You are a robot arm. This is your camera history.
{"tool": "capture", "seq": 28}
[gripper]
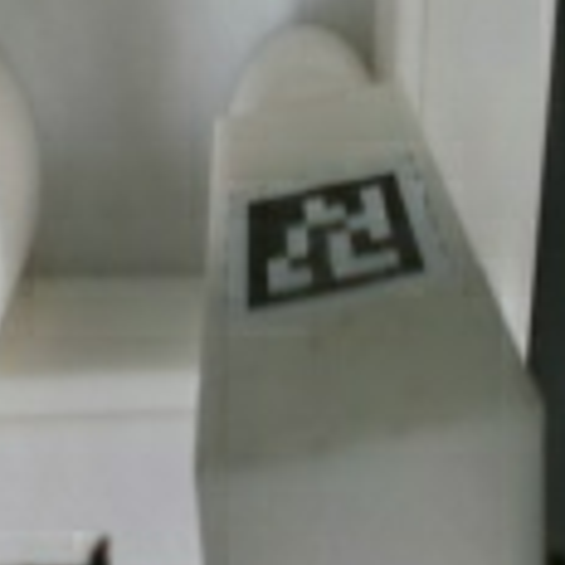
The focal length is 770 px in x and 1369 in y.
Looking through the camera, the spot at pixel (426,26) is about 12.2 centimetres away.
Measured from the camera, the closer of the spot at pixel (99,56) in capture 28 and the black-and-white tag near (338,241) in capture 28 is the black-and-white tag near (338,241) in capture 28.
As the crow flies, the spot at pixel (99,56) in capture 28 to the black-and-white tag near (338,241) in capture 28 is 7.0 centimetres.
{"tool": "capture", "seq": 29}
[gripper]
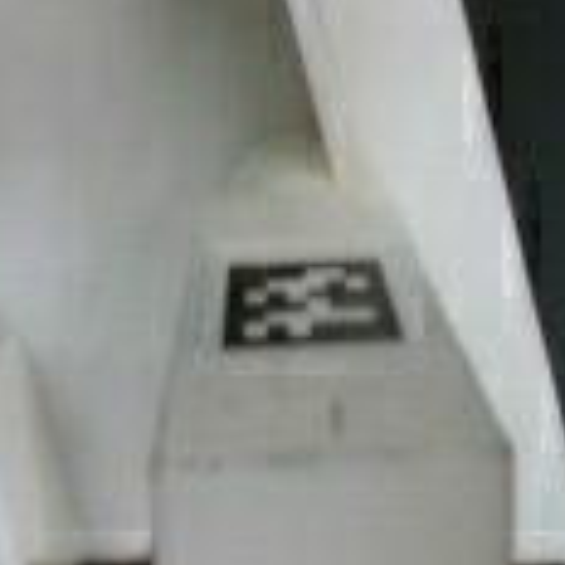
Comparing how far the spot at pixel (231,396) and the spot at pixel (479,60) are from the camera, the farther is the spot at pixel (479,60).
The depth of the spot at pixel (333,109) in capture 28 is 12.2 centimetres.
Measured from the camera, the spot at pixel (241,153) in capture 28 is 11.5 centimetres away.
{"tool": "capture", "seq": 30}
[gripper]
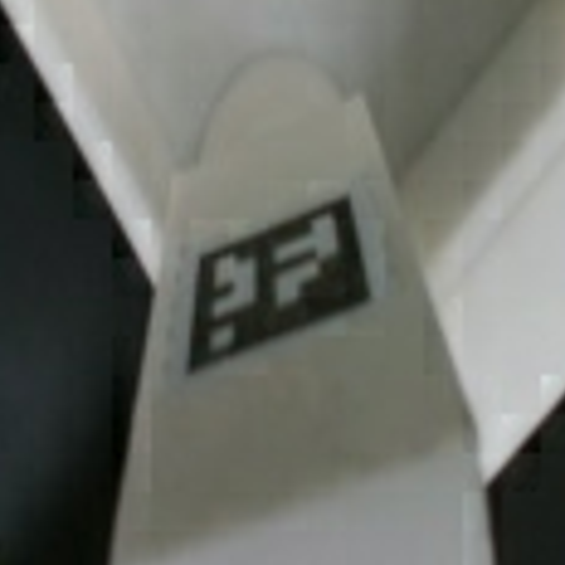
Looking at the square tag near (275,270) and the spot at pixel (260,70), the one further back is the spot at pixel (260,70).
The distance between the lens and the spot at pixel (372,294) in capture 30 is 8.3 centimetres.
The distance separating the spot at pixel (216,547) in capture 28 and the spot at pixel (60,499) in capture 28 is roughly 7.6 centimetres.
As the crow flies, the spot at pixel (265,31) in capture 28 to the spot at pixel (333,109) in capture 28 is 3.0 centimetres.
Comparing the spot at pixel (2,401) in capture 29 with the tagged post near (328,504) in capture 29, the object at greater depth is the spot at pixel (2,401) in capture 29.
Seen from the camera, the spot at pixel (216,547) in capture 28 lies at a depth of 6.9 centimetres.
